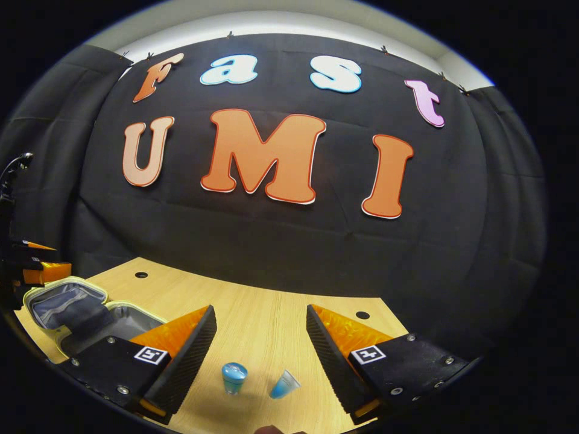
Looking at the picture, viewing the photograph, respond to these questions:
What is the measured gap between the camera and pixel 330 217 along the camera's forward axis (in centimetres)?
57.5

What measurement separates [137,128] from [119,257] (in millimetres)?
664

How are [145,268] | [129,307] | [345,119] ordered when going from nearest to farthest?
[129,307] → [345,119] → [145,268]

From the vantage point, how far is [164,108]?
506 mm

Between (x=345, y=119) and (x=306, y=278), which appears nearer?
(x=345, y=119)

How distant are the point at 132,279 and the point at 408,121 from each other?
1.15m

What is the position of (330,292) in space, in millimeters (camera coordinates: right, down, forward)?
(157, 307, 650)

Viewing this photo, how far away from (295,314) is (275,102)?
0.75m

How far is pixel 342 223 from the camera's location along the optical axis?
579 mm

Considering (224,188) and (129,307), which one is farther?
(224,188)

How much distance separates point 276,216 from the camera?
575 mm

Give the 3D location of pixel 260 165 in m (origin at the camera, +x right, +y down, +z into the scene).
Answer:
(-0.081, -0.170, 0.537)

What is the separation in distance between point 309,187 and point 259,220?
0.623 feet

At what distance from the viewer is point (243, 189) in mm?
556

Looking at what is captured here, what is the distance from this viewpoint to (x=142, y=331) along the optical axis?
283 mm

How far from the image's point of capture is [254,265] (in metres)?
0.62

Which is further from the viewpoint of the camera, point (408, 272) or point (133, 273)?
point (408, 272)

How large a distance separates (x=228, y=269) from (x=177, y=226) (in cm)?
24.9

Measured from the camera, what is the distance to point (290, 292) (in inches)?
25.61

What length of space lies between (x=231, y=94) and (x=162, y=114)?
27.8cm

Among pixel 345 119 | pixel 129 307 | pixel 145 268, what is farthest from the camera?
pixel 145 268

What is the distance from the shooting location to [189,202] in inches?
22.28

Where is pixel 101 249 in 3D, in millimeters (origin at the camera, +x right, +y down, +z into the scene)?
(-869, 171, 564)
